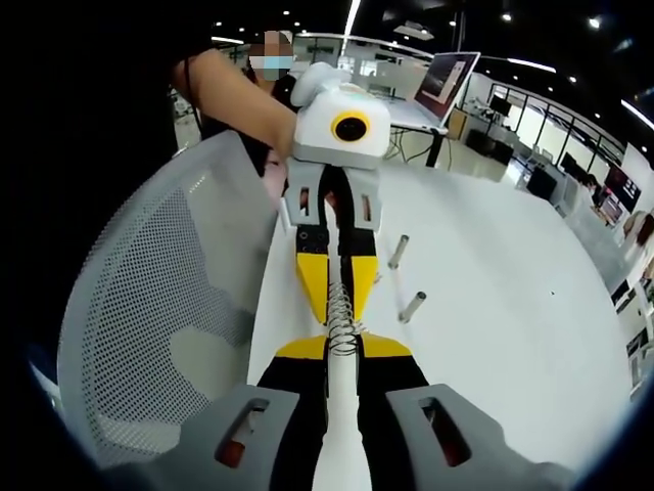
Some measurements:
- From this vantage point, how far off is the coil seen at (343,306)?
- about 0.141 meters
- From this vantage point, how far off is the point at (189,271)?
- about 0.197 meters
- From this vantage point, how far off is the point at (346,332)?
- about 0.125 meters
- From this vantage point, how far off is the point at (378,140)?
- about 0.143 meters
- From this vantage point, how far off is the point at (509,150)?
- about 3.332 meters
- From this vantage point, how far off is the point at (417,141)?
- about 3.045 meters
